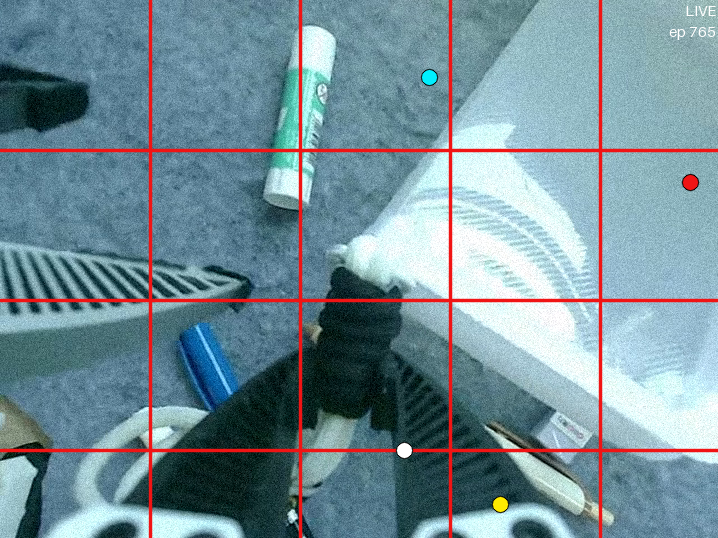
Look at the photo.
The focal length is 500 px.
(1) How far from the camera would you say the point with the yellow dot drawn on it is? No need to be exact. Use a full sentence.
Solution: The point with the yellow dot drawn on it appears at a camera distance of 79 mm.
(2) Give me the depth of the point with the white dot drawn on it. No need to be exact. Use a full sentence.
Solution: Along the camera's viewing axis, the point with the white dot drawn on it is 93 mm out.
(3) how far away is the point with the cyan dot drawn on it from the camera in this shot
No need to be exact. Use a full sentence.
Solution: The point with the cyan dot drawn on it is at a depth of 243 mm.
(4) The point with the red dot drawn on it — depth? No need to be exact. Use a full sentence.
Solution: The distance from the camera to the point with the red dot drawn on it comes out to 233 mm.
